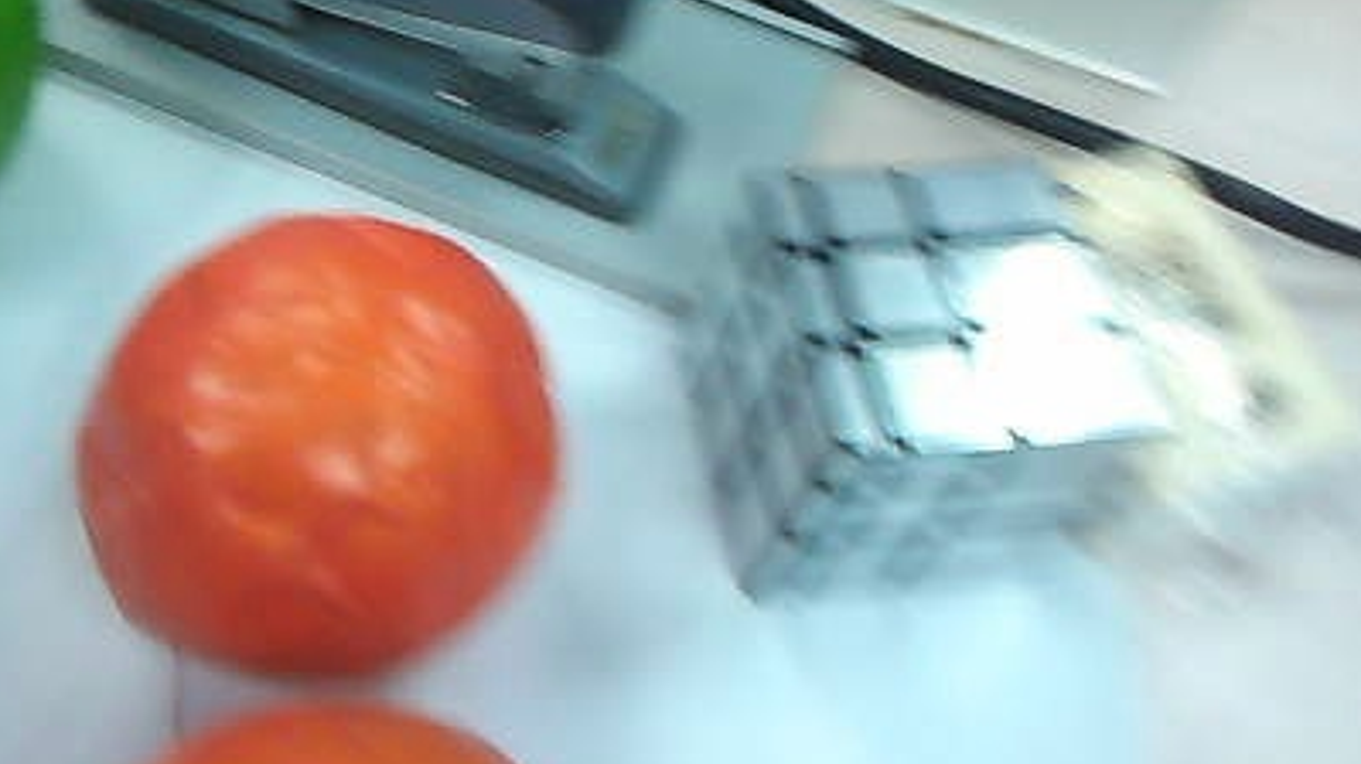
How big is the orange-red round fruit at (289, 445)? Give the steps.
Actual span: about 7.2 cm
Edges: (80, 445), (554, 445)
Apparent span = 554 - 80 = 474 px
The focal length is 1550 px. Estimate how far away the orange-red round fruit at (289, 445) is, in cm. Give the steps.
Depth = focal length * actual span / apparent span = 1550 * 7.2 / 474 = 23.5 cm
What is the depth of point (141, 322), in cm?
23.8
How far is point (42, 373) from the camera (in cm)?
29.5
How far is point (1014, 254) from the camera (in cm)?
27.0
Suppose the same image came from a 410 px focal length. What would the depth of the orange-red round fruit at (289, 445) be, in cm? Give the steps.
Depth = focal length * actual span / apparent span = 410 * 7.2 / 474 = 6.2 cm
